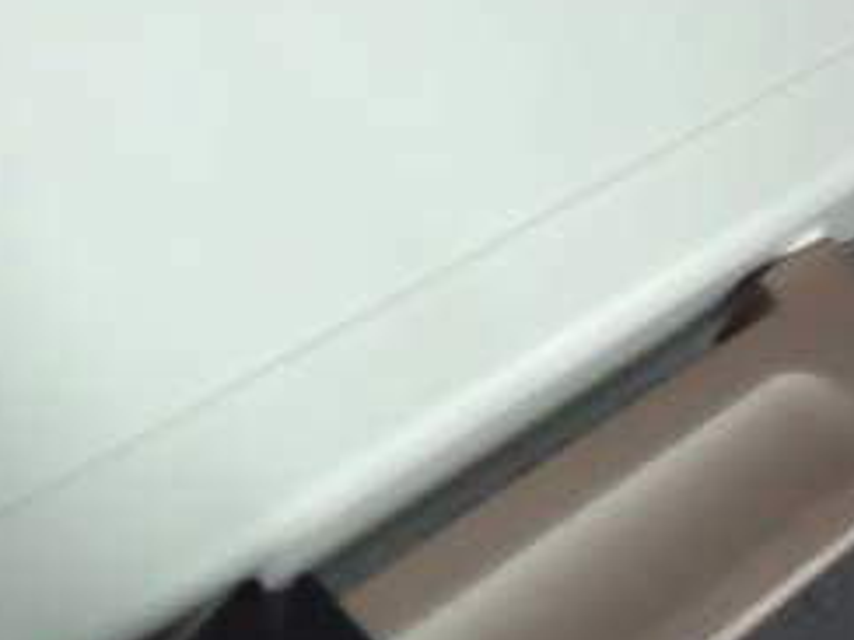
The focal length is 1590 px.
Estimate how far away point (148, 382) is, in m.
0.126
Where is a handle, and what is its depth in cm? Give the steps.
Position in the image: (677, 533)
Edge pixels: (602, 421), (762, 616)
Apparent size = sqrt((762 - 602)^2 + (616 - 421)^2) = 252 px
Real size: about 2.3 cm
Depth = focal length * real size / apparent size = 1590 * 2.3 / 252 = 14.5 cm
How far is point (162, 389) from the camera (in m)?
0.126
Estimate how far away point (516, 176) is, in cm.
14.4
